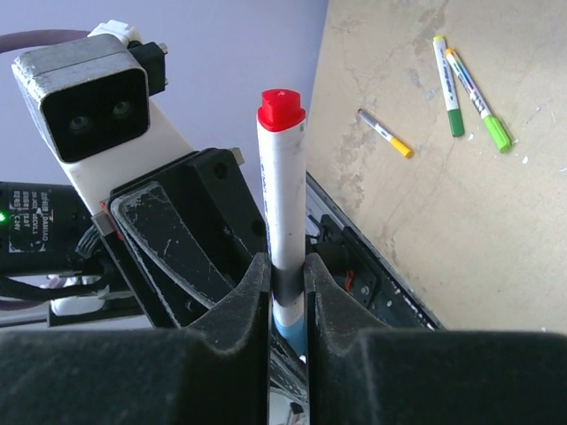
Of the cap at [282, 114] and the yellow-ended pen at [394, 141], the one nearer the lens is the cap.
